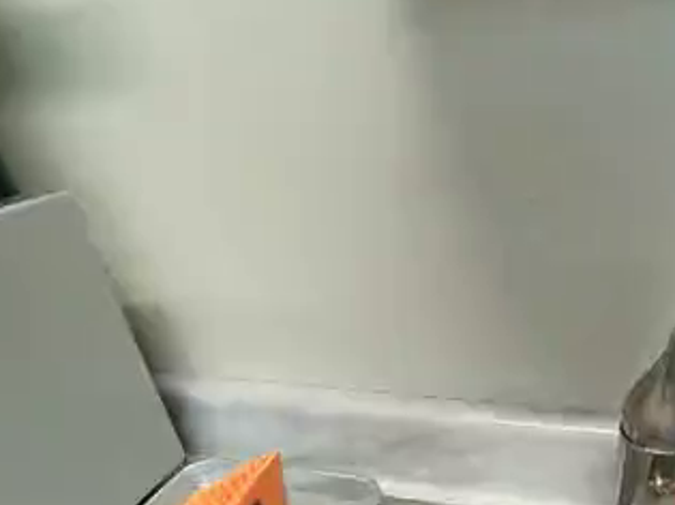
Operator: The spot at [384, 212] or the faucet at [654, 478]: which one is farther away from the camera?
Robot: The spot at [384, 212]
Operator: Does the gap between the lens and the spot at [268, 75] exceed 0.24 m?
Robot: Yes
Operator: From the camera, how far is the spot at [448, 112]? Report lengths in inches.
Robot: ~16.0 in
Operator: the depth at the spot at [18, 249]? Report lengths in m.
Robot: ~0.480 m
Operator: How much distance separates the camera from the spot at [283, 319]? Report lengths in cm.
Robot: ~54.8 cm
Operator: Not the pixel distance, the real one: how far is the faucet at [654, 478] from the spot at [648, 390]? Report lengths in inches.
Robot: ~2.4 in
